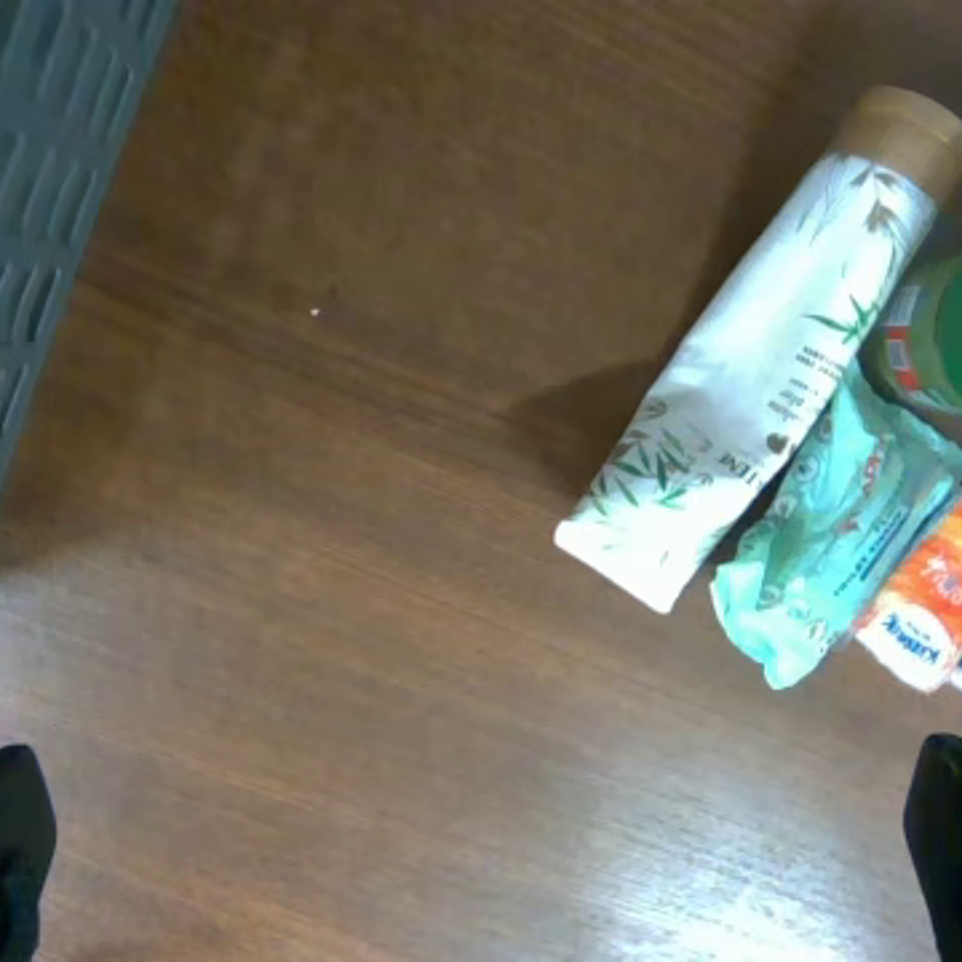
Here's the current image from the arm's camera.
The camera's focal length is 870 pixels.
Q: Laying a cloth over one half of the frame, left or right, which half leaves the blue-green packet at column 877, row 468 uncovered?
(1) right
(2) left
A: 2
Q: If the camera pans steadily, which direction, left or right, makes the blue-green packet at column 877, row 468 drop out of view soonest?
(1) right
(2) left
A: 2
